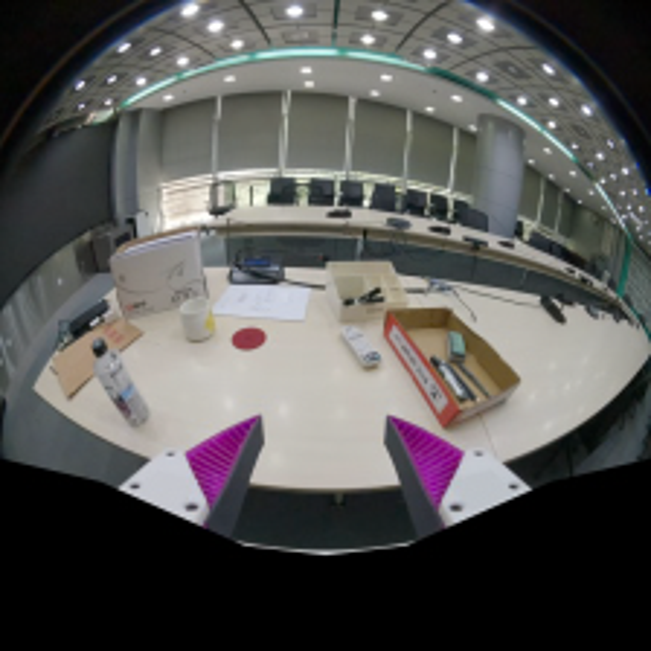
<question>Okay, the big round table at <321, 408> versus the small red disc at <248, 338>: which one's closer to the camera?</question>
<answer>big round table</answer>
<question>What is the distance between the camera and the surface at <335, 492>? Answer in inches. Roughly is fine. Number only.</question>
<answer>13</answer>
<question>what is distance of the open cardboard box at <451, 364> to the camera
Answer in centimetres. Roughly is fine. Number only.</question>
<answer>59</answer>
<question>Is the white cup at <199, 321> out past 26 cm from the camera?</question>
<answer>yes</answer>
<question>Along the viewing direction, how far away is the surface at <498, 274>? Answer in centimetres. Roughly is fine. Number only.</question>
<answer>262</answer>
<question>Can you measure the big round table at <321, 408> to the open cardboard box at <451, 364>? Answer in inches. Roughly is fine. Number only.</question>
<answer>14</answer>
